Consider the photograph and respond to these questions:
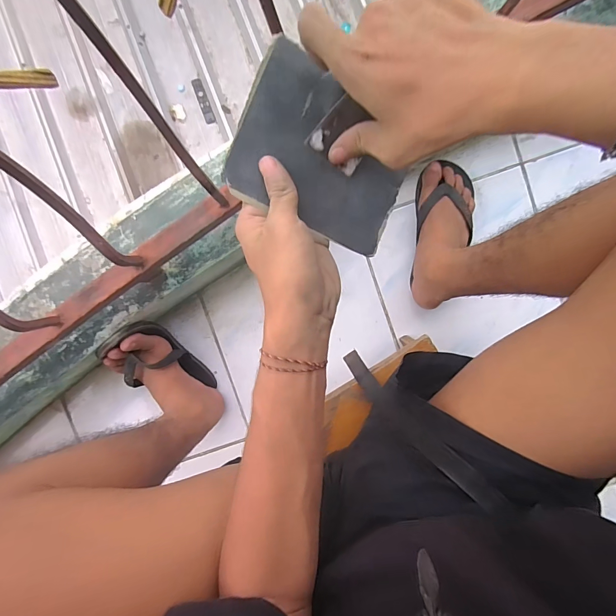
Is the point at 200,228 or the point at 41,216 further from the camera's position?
the point at 41,216

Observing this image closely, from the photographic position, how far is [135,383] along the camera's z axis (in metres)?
0.578

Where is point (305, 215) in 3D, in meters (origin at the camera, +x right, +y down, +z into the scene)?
(-0.002, -0.073, 0.285)

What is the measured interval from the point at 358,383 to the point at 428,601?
32.1 centimetres

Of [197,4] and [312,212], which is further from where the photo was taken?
[197,4]

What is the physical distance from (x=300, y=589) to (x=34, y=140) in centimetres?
190.4

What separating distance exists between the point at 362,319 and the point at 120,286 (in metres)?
0.382

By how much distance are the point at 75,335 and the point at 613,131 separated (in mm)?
594

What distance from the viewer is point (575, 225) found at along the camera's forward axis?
290 mm

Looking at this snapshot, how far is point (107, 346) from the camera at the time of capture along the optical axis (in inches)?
20.21

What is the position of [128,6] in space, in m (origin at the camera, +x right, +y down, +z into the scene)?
(-0.733, -1.232, 1.464)

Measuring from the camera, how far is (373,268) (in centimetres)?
62.4

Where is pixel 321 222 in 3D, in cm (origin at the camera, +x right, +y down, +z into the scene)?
(1.1, -6.8, 28.8)

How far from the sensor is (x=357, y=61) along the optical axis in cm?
20.7

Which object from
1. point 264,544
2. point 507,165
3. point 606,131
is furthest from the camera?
point 507,165

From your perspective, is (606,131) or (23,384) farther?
(23,384)

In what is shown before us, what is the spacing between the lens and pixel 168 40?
151.7 cm

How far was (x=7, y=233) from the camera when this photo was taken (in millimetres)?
1556

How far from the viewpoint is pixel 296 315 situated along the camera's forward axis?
0.792 ft

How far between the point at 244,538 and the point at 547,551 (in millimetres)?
200

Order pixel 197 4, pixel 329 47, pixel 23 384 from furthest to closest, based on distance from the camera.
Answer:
pixel 197 4 → pixel 23 384 → pixel 329 47

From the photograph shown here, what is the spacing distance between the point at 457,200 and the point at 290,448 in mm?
485

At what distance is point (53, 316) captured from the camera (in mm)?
436
